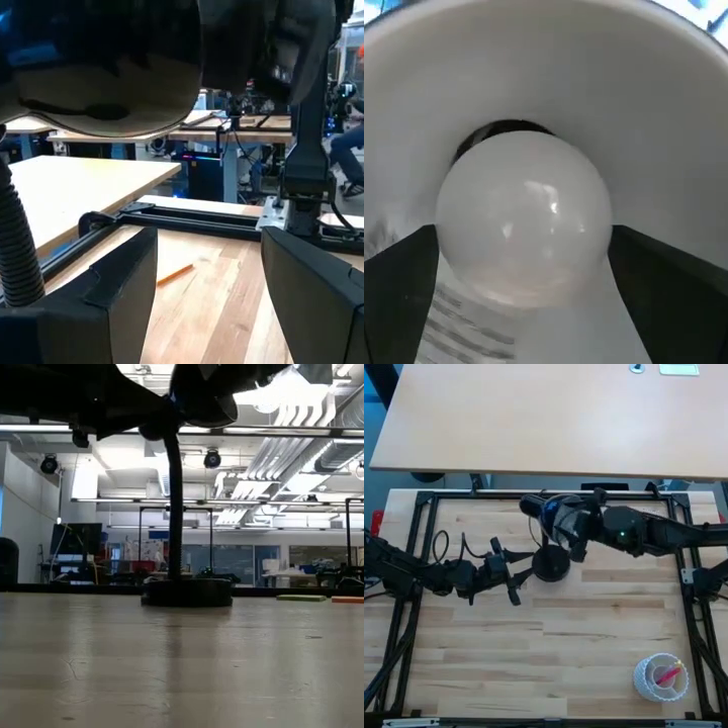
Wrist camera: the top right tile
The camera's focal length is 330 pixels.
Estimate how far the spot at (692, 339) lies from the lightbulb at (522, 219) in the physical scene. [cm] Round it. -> 5 cm
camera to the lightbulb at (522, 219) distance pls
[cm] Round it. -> 9 cm
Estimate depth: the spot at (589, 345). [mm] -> 121 mm
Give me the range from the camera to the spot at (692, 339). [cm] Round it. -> 7 cm
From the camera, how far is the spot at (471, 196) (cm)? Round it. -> 10 cm
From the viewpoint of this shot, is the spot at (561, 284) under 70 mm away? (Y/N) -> N
